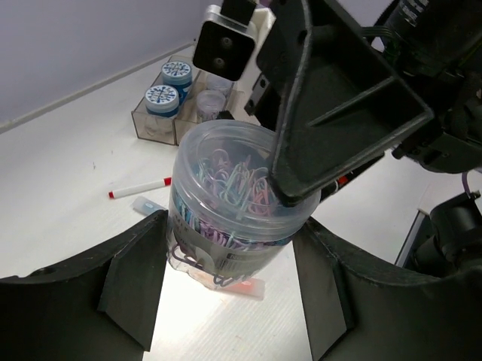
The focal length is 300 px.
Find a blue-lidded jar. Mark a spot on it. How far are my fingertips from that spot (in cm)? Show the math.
Where the fingertips would meet: pixel (231, 216), depth ≈ 14.9 cm
Blue-lidded jar: pixel (176, 71), depth ≈ 60.7 cm
Forward = object depth - fingertip depth = 60.7 - 14.9 = 45.8 cm
Right of the fingertips ≈ -13.1 cm
Down from the fingertips ≈ -25.0 cm
Straight-line distance = sqrt(forward^2 + right^2 + down^2) = sqrt(45.8^2 + (-13.1)^2 + (-25.0)^2) = 53.8 cm
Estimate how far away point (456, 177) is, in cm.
60.5
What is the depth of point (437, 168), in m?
0.23
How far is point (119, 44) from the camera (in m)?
0.69
